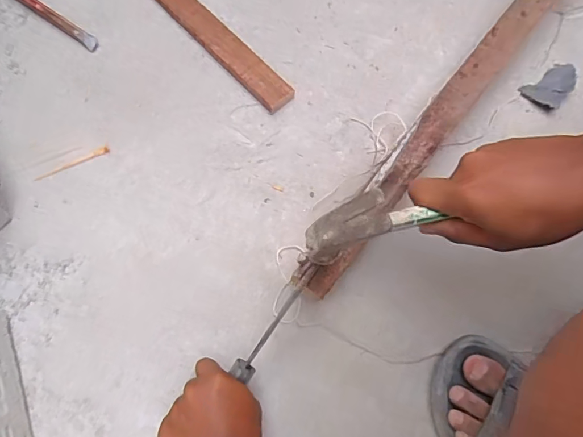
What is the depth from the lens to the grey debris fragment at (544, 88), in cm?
52.6
